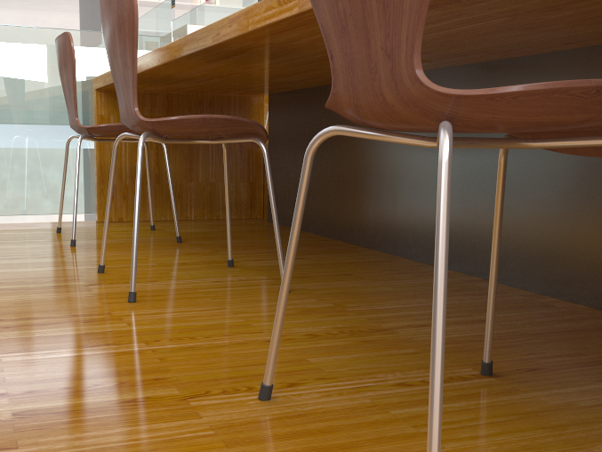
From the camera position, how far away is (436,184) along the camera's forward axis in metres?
2.28

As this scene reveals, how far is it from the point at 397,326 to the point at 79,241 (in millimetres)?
1537

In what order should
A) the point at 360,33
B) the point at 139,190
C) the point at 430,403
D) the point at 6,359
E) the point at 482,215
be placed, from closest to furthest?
the point at 430,403, the point at 360,33, the point at 6,359, the point at 139,190, the point at 482,215

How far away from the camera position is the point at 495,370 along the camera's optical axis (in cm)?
122

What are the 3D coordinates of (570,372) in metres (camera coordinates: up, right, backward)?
(-0.23, 0.42, -1.22)

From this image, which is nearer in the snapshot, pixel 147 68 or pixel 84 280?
pixel 84 280

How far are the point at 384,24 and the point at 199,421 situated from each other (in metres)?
0.52

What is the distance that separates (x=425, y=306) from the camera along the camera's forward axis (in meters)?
1.71

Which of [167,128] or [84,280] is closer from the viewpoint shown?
[167,128]

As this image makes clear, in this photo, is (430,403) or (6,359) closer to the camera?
(430,403)

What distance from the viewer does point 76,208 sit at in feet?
8.48

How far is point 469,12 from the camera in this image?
1.31 meters

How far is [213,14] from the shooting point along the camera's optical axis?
429 cm

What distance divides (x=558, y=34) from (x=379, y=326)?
2.15ft

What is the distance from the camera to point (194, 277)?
2.02 metres

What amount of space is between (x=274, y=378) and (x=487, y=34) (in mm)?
824

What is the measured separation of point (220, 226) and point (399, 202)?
1.04m

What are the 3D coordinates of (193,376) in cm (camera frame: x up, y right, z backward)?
(-22, -16, -115)

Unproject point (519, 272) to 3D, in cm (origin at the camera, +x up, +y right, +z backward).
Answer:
(-12, 53, -194)

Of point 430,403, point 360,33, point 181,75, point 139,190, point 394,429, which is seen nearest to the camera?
point 430,403

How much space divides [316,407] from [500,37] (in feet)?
3.02

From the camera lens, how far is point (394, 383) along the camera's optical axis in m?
1.15

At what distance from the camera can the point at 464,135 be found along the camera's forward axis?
2.15m
